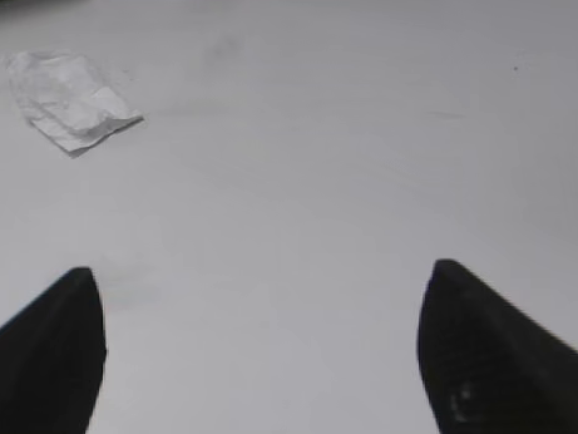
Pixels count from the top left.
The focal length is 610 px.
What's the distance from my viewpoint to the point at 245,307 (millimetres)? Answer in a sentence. The estimated depth of the point at 245,307 from the camera is 342 mm.
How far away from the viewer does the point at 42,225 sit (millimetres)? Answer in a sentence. The range from the camera to the point at 42,225 is 360 mm.
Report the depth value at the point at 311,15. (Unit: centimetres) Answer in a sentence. From the lens, the point at 311,15 is about 50.1 cm away.
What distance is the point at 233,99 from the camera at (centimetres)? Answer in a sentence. The distance from the camera to the point at 233,99 is 43.5 cm.
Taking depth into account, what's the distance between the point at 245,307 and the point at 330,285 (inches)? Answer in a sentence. A string stretched from the point at 245,307 to the point at 330,285 would measure 2.0 in.
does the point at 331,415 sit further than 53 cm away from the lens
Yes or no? no
